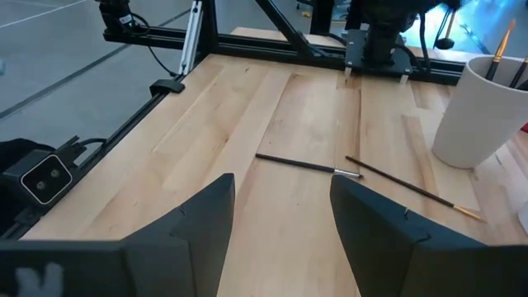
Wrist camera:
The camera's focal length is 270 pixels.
The sideways direction that takes the gripper away from the thin dark paintbrush @ (411,186) is left.
the way the white cup @ (484,118) has to move sideways to be horizontally centred in the shot: left.
Sliding the thin dark paintbrush @ (411,186) over to the white cup @ (484,118) would move it in the image in this vertical direction: up.
